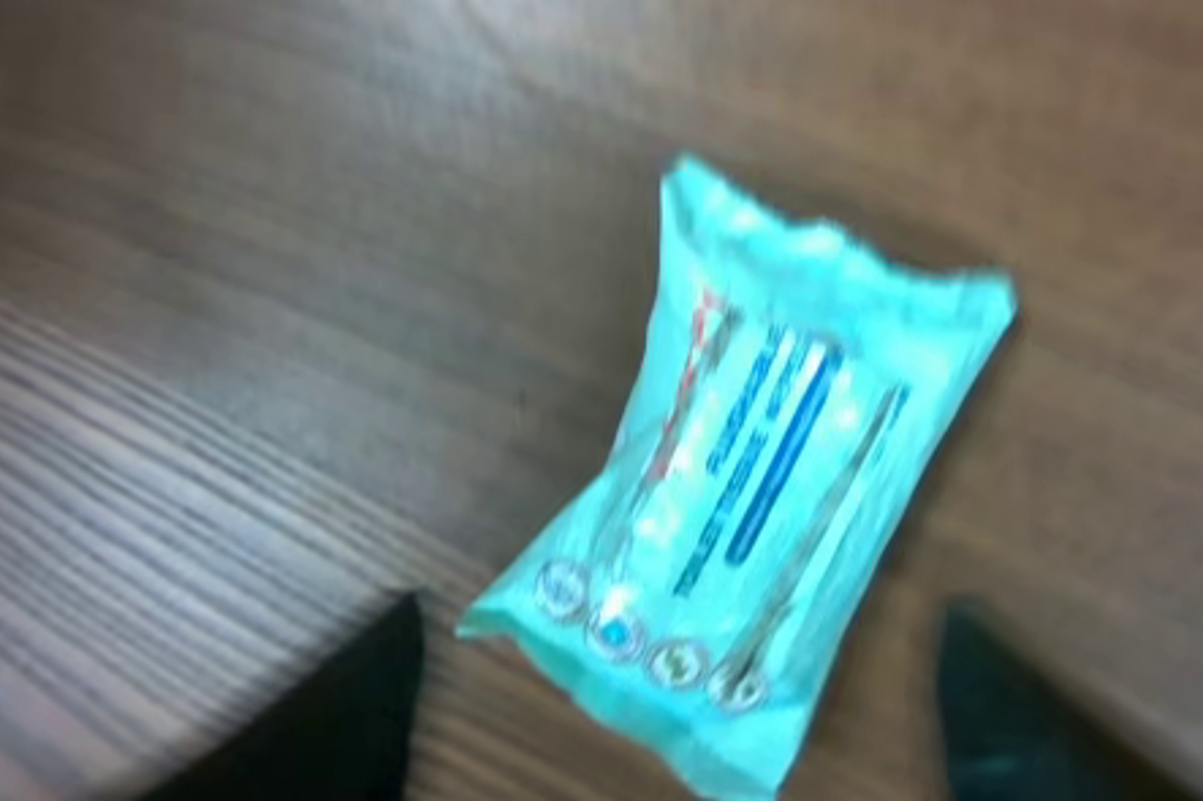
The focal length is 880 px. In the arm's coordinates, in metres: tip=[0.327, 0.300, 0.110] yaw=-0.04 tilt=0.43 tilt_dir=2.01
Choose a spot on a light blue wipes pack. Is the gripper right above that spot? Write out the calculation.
Light blue wipes pack: pixel (677, 595)
Where the gripper would land: (769, 455)
Error right in the image: about -0.021 m
Error up in the image: about -0.033 m
Image right, in the arm's axes = (cos(yaw), sin(yaw)) = (cos(-0.04), sin(-0.04)) = (0.999, -0.040)
Image up, in the arm's axes = (-sin(yaw), cos(yaw)) = (0.040, 0.999)
Move = error right * image right + error up * image up = -0.021 * (0.999, -0.040) + (-0.033) * (0.040, 0.999) = (-0.022, -0.032) m
New position = tip + move = (0.327, 0.300) + (-0.022, -0.032) = (0.305, 0.268) m
Length of the move = sqrt((-0.022)^2 + (-0.032)^2) = 0.039 m
Lined up (within 0.02 m)? 0.039 >= 0.02, so no
